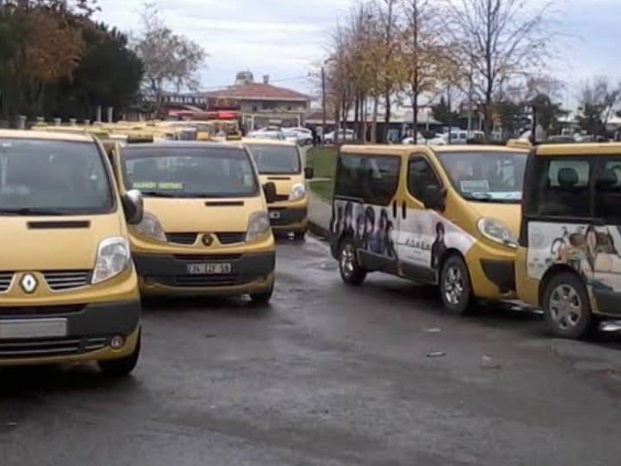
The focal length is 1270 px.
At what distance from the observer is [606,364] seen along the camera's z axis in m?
10.4

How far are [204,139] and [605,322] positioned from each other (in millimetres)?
6473

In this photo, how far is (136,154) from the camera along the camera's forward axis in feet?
48.0

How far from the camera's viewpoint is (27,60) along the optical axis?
50.2 m

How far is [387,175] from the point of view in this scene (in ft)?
50.3

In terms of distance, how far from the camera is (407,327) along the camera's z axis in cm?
1254

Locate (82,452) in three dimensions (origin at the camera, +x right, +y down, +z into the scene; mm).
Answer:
(-1278, 1227, 7136)

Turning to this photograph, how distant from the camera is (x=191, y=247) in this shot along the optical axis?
43.8 ft

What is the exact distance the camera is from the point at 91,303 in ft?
28.1

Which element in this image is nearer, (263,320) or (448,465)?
(448,465)

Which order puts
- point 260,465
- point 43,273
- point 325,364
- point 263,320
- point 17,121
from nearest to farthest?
1. point 260,465
2. point 43,273
3. point 325,364
4. point 263,320
5. point 17,121

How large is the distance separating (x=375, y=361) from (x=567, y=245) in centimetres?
255

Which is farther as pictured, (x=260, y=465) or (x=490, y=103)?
(x=490, y=103)

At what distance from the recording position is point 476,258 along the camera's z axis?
13257 mm

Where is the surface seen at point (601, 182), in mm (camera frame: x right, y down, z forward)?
(2627, -460, 11484)

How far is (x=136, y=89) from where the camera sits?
7155 centimetres

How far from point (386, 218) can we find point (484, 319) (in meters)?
2.48

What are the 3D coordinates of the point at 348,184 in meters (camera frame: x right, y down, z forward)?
(0.49, -0.62, 16.48)

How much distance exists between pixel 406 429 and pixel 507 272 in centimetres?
562

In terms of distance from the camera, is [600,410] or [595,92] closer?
[600,410]

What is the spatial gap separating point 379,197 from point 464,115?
44.5 meters

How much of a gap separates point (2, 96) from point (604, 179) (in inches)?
1726

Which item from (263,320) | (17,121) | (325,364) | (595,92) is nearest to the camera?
(325,364)
